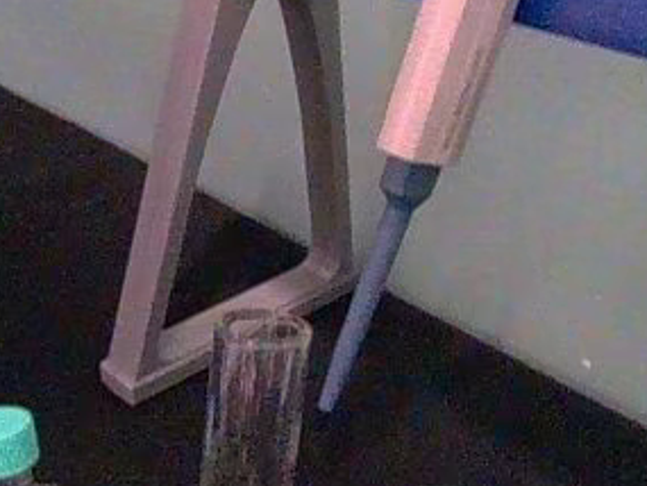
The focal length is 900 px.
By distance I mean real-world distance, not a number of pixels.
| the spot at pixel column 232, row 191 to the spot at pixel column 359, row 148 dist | 11.7 centimeters |
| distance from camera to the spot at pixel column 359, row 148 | 50.1 centimeters |
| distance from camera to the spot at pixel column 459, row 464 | 40.2 centimeters |
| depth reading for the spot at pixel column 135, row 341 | 40.2 centimeters |
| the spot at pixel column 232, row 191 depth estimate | 58.5 centimeters |
